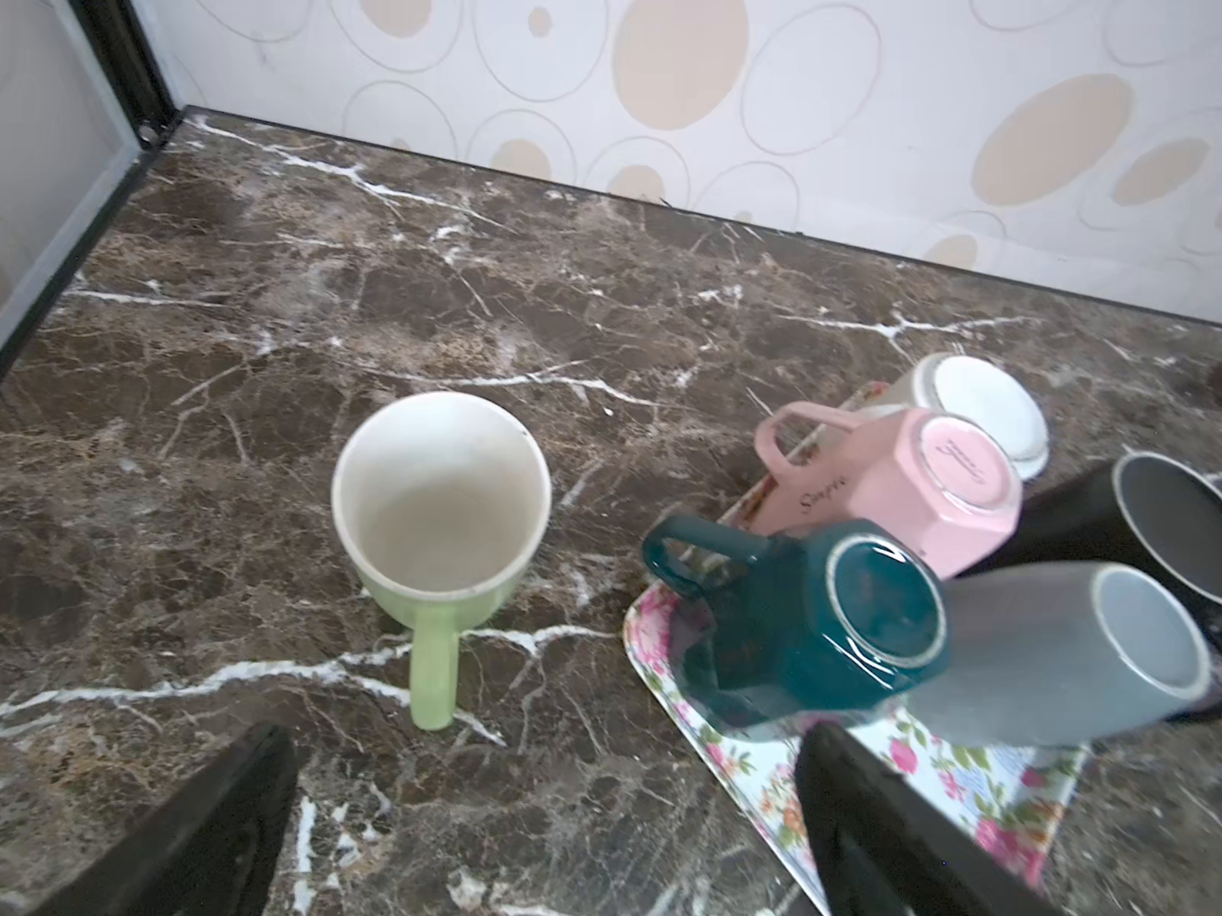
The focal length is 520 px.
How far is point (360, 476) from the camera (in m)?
0.204
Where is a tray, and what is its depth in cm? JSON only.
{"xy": [1004, 791], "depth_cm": 28.0}
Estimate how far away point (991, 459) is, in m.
0.234
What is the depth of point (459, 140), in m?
0.470
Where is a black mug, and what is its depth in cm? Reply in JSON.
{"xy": [1142, 513], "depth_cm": 25.8}
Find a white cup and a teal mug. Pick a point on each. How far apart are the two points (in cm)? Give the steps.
White cup: pixel (435, 439), depth ≈ 22.9 cm
Teal mug: pixel (809, 625), depth ≈ 18.7 cm
Offset in the image plane ≈ 15.8 cm
Depth offset = 22.9 - 18.7 = 4.2 cm
Straight-line distance = √(offset in the image plane² + depth offset²) = √(15.8² + 4.2²) = 16.3 cm
